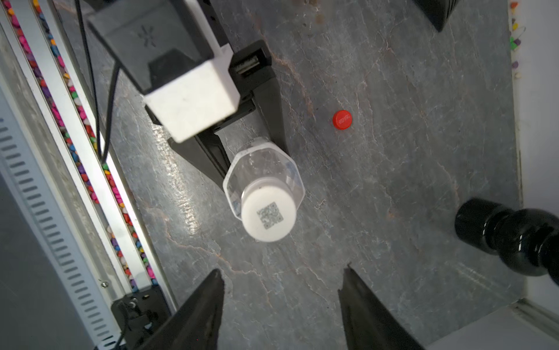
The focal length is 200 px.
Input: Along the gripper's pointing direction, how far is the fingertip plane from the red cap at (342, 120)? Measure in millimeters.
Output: about 254 mm
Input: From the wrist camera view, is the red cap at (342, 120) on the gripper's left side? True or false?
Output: false
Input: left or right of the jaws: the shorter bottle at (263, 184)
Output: left
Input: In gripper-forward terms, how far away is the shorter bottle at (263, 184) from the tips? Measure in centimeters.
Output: about 2.7 cm
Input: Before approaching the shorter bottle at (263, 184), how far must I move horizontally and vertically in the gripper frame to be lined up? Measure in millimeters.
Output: 10 mm to the left, then 35 mm up
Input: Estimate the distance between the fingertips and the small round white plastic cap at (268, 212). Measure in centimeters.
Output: about 3.2 cm
